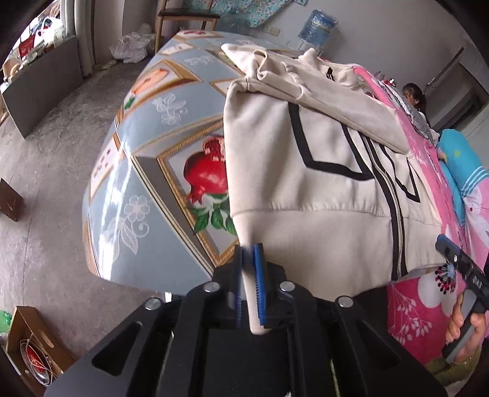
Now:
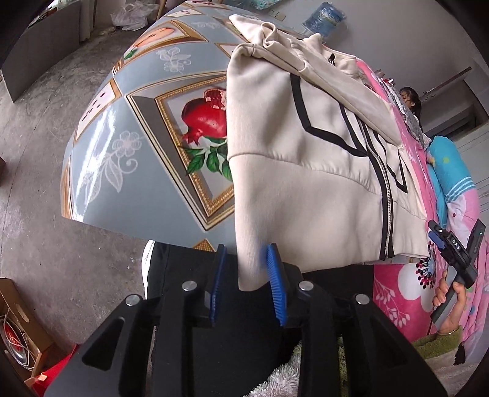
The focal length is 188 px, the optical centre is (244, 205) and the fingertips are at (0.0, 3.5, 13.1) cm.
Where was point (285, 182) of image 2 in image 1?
[287, 232]
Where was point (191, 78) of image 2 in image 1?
[189, 129]
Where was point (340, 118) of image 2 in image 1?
[343, 141]
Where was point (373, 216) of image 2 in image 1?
[382, 240]
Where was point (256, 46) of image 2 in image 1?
[250, 80]
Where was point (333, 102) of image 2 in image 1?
[335, 124]
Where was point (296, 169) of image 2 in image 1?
[297, 216]
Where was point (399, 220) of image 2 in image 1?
[412, 235]
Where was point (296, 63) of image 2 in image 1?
[293, 90]
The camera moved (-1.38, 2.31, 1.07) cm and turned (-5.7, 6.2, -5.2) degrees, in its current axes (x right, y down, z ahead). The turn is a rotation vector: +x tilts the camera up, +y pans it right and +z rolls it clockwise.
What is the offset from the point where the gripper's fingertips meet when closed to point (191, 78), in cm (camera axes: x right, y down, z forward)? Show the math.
Same point in image 1: (189, 129)
Lens distortion: too large to triangulate
Estimated depth ~ 13.8 cm
Right of the camera ~ -4.8 cm
Down from the camera ~ -11.6 cm
Offset = (right, down, depth) - fingertips = (-4.8, -11.6, 13.8) - (0.0, 3.5, 13.1) = (-4.8, -15.1, 0.7) cm
Between the fingers? no
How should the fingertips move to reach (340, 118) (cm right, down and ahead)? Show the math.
Same point in image 1: (343, 141)
Lens distortion: too large to triangulate
Estimated depth ~ 21.4 cm
Right of the camera ~ 13.2 cm
Down from the camera ~ -11.9 cm
Offset = (right, down, depth) - fingertips = (13.2, -11.9, 21.4) - (0.0, 3.5, 13.1) = (13.2, -15.4, 8.3) cm
Between the fingers? no
